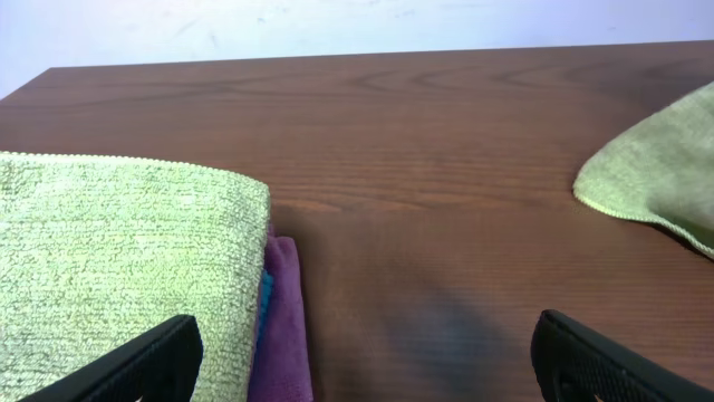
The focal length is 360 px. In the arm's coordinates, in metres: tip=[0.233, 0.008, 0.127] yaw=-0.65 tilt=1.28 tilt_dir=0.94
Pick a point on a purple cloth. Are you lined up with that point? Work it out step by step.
Purple cloth: pixel (281, 384)
Going straight down, the gripper lands: below the picture
Offset right in the picture ≈ -0.046 m
Offset up in the picture ≈ 0.031 m
Picture right, in the arm's axes = (cos(yaw), sin(yaw)) = (cos(-0.65), sin(-0.65)) = (0.796, -0.605)
Picture up, in the arm's axes = (-sin(yaw), cos(yaw)) = (0.605, 0.796)
Move = offset right × picture right + offset up × picture up = -0.046 × (0.796, -0.605) + 0.031 × (0.605, 0.796) = (-0.018, 0.053) m
Target = tip + move = (0.233, 0.008) + (-0.018, 0.053) = (0.215, 0.061) m
Distance to move = √((-0.018)² + 0.053²) = 0.056 m
Lined up (within 0.02 m)? 0.056 ≥ 0.02, so no
